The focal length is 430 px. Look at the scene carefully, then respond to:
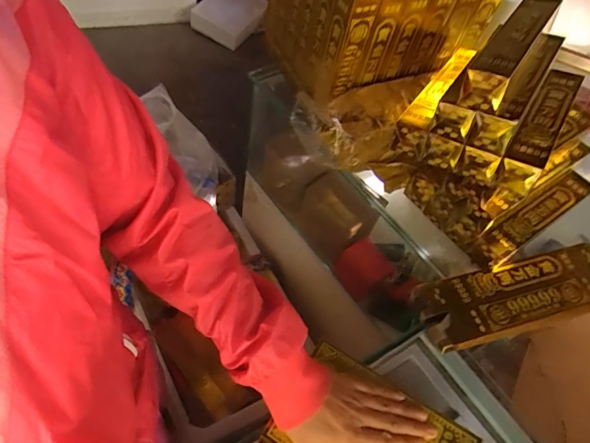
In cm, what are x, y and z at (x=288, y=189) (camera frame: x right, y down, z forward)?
(-2.1, -9.2, 125.8)

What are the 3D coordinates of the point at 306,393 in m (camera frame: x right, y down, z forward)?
(0.011, 0.162, 0.398)

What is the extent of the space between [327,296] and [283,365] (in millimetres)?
532

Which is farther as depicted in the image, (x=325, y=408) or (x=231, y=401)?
(x=231, y=401)

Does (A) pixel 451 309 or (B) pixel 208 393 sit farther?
(B) pixel 208 393

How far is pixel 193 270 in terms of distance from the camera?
0.373 metres

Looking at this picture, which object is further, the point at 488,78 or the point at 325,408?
the point at 488,78

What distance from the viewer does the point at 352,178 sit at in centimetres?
69.8

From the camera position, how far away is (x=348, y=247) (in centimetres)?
84.3

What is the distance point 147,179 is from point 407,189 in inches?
17.98

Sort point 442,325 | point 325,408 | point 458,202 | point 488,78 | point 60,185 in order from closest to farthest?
point 60,185 < point 325,408 < point 488,78 < point 442,325 < point 458,202

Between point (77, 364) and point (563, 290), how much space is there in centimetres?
59.1

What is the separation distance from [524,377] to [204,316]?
1.450m

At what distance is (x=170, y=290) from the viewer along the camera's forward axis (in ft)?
1.253

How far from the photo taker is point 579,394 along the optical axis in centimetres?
146.1

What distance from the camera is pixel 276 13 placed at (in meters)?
0.769

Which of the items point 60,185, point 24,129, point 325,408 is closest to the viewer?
point 24,129

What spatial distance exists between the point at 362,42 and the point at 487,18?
209 mm

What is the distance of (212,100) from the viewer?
228.4 centimetres

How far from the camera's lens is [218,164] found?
102.4 cm

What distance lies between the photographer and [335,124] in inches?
23.34

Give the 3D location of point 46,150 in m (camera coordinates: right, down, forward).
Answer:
(-0.117, -0.033, 0.194)

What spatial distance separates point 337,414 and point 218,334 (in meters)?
0.143
